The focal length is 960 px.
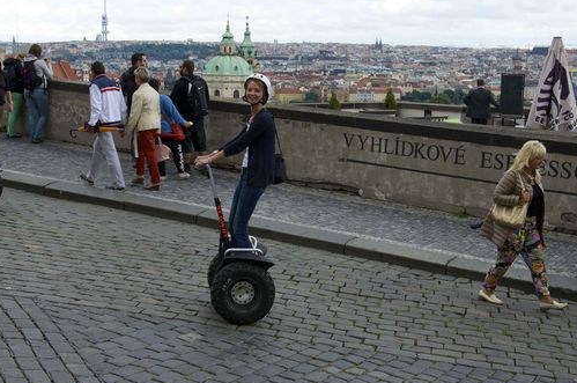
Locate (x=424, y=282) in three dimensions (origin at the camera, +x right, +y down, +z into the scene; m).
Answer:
(1.23, 0.83, 8.67)

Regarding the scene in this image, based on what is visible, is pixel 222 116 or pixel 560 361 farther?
pixel 222 116

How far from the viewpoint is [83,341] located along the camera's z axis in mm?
6222

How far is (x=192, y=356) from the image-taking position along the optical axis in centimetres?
619

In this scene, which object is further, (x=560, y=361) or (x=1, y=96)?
(x=1, y=96)

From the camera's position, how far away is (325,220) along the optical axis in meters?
10.9

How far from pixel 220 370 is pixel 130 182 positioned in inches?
274

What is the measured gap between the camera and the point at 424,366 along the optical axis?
253 inches

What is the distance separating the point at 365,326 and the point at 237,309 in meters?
1.00

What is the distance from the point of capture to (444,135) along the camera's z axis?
459 inches

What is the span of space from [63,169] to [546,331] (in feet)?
26.1

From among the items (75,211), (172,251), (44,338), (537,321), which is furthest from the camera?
(75,211)

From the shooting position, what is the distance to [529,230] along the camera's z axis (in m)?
8.02

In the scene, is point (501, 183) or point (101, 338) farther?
point (501, 183)

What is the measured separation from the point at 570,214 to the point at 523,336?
3844 mm

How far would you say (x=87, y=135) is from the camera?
15626mm

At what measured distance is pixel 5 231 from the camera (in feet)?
30.6

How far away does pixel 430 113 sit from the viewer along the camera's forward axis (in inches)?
1019

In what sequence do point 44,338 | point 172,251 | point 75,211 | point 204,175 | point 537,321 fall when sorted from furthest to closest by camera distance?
point 204,175
point 75,211
point 172,251
point 537,321
point 44,338

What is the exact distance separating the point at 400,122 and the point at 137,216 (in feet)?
11.5

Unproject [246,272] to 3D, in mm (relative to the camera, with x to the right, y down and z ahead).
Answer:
(-302, 588, 6932)

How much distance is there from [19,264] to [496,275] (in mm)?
4049

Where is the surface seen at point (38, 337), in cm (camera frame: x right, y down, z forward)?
(-163, 95, 619)
